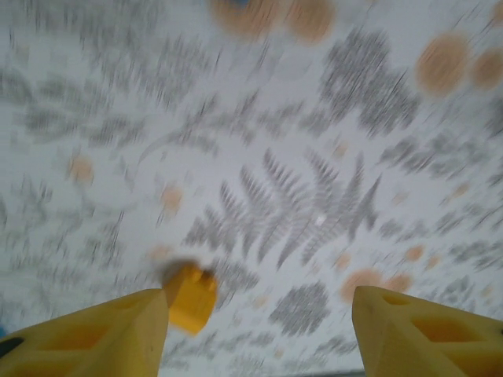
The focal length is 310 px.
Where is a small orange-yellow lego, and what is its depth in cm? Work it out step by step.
Pixel: (191, 295)
Endpoints: (164, 284), (213, 308)
Apparent size = √((213 − 164)² + (308 − 284)²) = 55 px
Physical size ≈ 4.2 cm
Distance = focal length × physical size / apparent size = 310 × 4.2 / 55 = 23.7 cm
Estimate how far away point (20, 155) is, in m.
0.179
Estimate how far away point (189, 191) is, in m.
0.211
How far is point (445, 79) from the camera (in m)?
0.221
